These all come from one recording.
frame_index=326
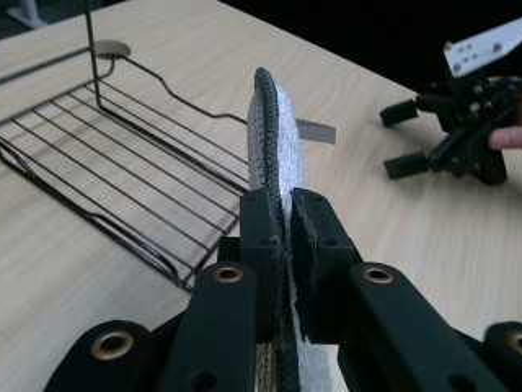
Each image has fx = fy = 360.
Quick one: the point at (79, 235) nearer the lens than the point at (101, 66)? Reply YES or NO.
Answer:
YES
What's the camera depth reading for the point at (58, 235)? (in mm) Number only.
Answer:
250
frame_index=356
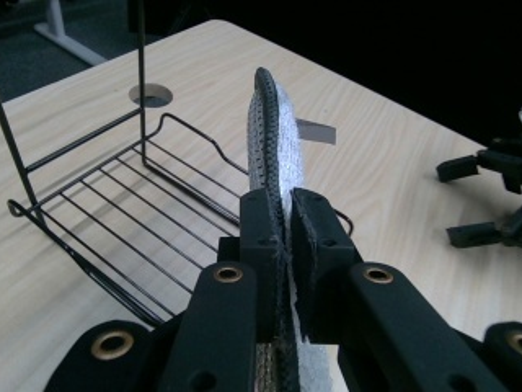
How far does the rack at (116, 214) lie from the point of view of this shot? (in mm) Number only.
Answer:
290
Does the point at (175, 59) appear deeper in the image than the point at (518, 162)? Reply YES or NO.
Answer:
YES
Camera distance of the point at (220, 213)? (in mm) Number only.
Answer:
316
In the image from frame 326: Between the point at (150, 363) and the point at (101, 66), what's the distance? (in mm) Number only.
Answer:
423
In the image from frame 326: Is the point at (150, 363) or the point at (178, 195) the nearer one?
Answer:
point at (150, 363)
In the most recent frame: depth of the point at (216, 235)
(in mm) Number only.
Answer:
298
